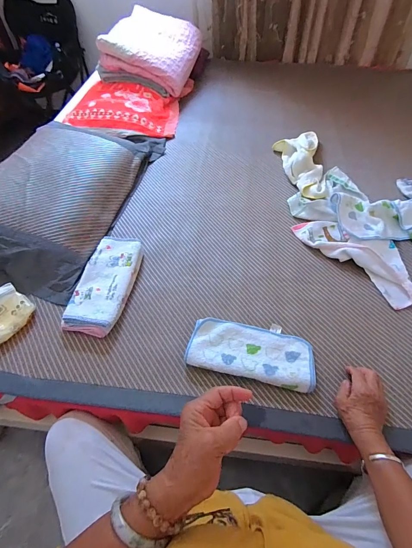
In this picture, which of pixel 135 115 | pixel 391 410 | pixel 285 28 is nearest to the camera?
pixel 391 410

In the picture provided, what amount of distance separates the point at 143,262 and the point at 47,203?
0.298m

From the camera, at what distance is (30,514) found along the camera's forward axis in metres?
0.836

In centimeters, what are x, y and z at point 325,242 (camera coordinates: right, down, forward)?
(31.8, -8.4, 79.1)

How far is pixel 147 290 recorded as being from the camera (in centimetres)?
74.4

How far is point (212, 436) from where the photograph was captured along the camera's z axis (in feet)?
1.022

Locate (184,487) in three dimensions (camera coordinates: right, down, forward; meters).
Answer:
(-0.023, 0.222, 0.309)

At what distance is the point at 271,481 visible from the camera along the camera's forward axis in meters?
0.851

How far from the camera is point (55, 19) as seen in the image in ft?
5.521

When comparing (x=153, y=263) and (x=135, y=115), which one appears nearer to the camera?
(x=153, y=263)

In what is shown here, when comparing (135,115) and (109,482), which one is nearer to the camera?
(109,482)

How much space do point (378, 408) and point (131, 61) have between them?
4.679 feet

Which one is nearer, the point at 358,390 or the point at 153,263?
the point at 358,390

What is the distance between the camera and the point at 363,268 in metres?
0.757

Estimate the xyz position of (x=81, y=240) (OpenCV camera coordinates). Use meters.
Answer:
(-0.322, -0.086, 0.770)

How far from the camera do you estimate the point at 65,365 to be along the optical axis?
0.624m

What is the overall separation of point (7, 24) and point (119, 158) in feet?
5.115

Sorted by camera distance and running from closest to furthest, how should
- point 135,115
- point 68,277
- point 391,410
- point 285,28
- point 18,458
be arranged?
point 391,410 → point 68,277 → point 18,458 → point 135,115 → point 285,28

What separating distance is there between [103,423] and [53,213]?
53.7cm

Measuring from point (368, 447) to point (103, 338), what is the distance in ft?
1.781

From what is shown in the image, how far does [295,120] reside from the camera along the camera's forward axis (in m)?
1.244

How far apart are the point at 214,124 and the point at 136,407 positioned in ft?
3.697

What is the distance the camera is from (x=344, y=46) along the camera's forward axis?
155.2 centimetres
